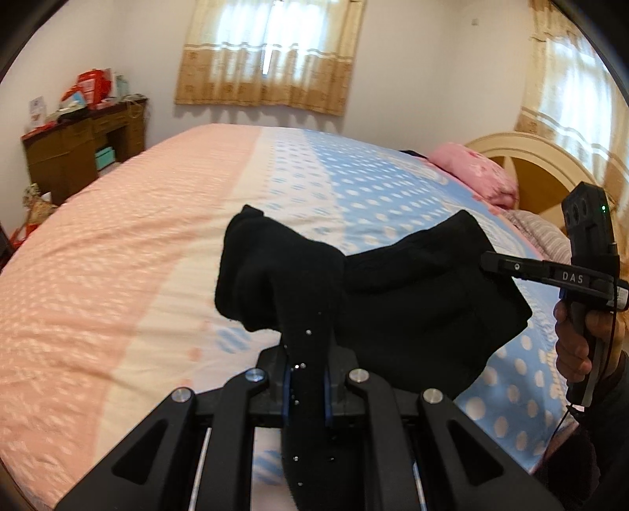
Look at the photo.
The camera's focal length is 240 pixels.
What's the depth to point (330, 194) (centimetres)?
51.0 cm.
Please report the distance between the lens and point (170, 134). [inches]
69.5 in.
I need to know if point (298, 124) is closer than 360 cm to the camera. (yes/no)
Yes.
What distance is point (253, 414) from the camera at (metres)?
0.066 m.
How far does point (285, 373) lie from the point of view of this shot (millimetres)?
90 mm.
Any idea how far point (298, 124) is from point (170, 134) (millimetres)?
1232 mm.
